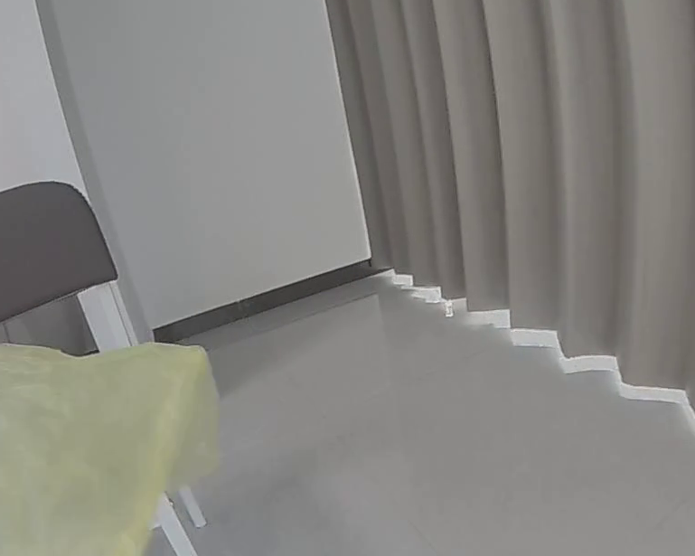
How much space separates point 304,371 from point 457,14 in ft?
4.177

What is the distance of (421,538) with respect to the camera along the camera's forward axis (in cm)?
83.8

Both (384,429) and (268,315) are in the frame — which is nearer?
(384,429)

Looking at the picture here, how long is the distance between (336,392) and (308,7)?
67.55 inches

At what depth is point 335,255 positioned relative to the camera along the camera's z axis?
7.574ft

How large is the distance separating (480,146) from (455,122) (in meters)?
0.112

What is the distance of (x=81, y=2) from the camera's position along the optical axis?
5.404 ft

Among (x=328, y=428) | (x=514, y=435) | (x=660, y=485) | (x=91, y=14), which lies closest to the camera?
(x=660, y=485)

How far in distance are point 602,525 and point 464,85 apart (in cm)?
130.4

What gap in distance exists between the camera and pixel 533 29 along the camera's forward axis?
1.213 m

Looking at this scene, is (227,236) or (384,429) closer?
(384,429)

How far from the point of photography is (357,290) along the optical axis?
231.3cm

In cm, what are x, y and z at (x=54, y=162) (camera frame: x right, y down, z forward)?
(-80.2, -34.7, 116.8)

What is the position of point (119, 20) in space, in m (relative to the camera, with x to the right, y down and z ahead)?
(-0.909, -1.093, 1.725)

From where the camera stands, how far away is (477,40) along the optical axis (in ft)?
4.589

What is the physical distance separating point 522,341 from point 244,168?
1358mm

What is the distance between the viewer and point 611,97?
1.047m

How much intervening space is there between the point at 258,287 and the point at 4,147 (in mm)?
1218

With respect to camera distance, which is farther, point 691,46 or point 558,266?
point 558,266

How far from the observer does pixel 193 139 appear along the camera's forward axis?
194.2cm

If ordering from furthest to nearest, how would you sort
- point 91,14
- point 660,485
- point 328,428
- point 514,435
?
point 91,14
point 328,428
point 514,435
point 660,485

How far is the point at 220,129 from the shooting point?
1980mm

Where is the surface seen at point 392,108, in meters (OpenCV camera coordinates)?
(0.182, -0.676, 1.858)
